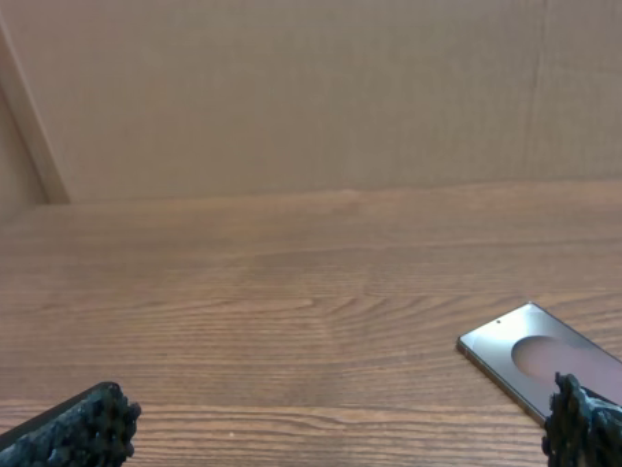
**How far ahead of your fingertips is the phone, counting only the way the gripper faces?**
Approx. 7.2 in

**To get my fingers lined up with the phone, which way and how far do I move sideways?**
Right: 5.1 in

